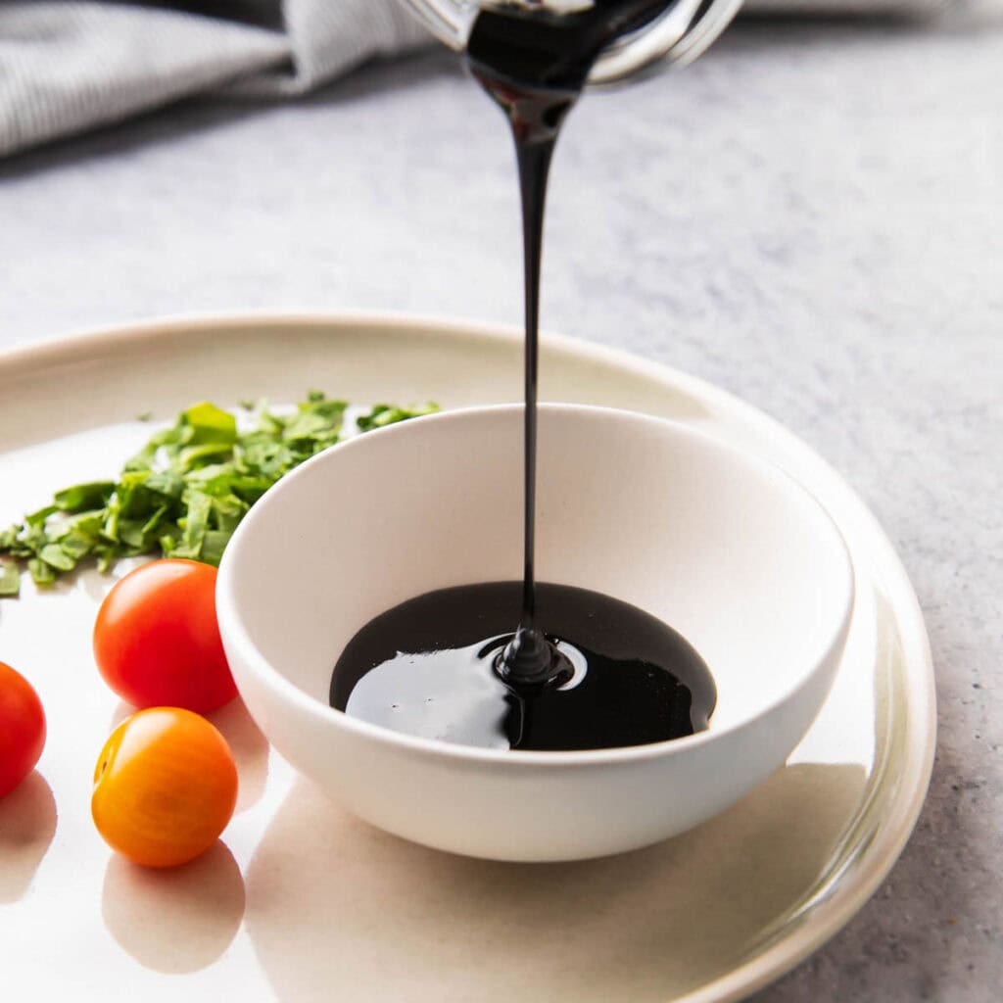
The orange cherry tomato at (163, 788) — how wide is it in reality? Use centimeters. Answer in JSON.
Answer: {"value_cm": 2.4}
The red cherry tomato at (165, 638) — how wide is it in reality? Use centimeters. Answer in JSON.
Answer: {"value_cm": 2.7}
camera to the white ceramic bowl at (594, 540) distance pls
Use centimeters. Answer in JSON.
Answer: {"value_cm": 41.5}
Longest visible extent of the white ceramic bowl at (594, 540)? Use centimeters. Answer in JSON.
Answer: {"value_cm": 11.7}
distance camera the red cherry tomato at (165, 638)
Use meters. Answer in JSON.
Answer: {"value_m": 0.382}
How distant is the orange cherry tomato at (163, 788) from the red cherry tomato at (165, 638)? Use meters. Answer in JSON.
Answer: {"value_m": 0.043}
